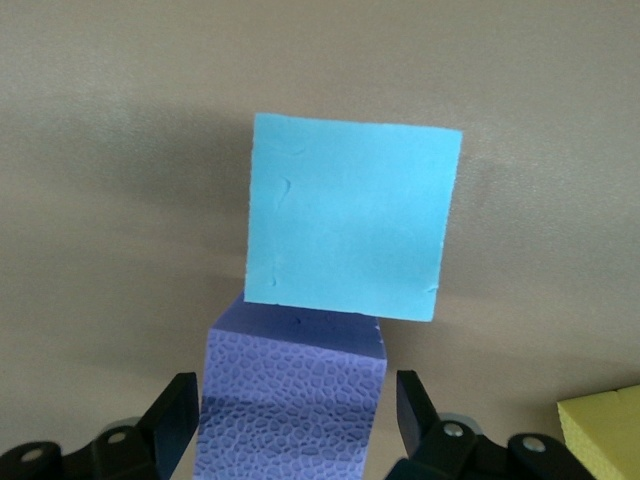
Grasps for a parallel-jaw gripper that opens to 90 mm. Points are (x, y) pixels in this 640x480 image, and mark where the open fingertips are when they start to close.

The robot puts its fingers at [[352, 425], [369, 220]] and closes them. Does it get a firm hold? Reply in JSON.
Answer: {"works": false, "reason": "finger_hits_object"}

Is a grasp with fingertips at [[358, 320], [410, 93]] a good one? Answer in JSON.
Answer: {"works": true}

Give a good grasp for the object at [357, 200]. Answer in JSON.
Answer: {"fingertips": [[238, 199], [456, 220]]}

